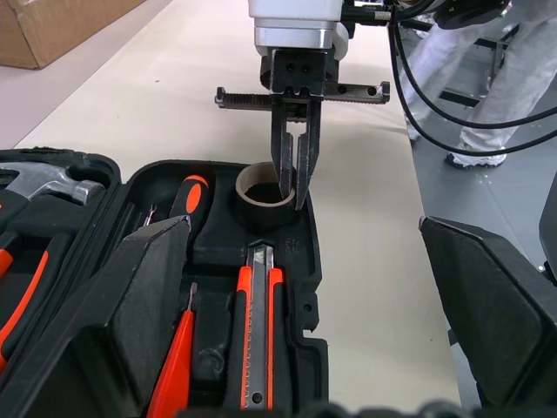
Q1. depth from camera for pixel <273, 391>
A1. ~0.177 meters

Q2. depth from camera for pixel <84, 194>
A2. ~0.250 meters

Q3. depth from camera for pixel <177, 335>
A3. ~0.189 meters

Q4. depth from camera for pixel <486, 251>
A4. ~0.074 meters

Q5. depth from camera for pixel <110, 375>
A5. ~0.061 meters

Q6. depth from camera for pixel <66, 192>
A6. ~0.254 meters

